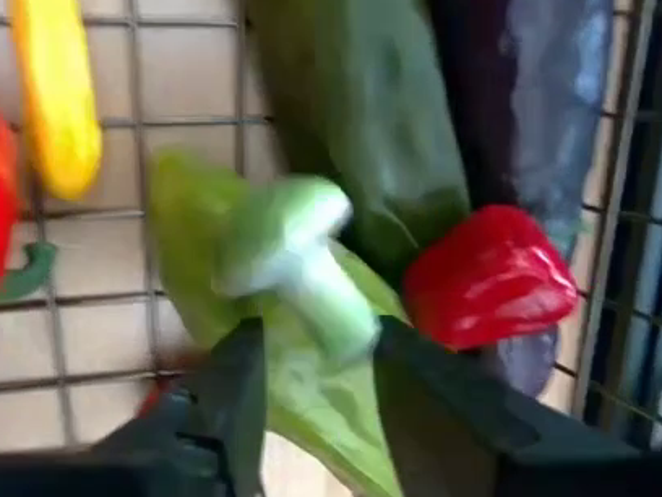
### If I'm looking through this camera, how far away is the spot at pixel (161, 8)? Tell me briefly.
0.138 m from the camera.

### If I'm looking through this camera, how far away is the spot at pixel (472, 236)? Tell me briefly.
0.131 m from the camera.

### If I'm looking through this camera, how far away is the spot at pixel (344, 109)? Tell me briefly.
0.127 m from the camera.

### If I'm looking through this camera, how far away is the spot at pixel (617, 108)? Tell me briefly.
0.185 m from the camera.

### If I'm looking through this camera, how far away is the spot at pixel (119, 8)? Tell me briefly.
0.134 m from the camera.

